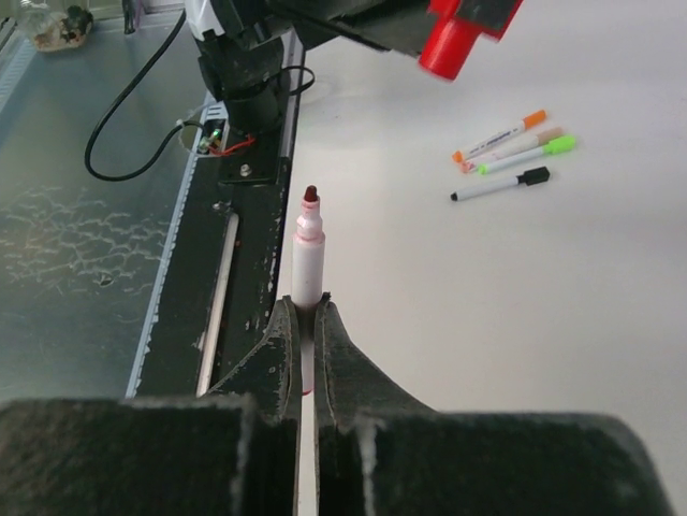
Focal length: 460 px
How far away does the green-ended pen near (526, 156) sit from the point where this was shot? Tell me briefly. About 0.515 m from the camera.
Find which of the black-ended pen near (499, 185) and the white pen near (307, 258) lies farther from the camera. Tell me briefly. Probably the black-ended pen.
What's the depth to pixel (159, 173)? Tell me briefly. Around 0.564 m.
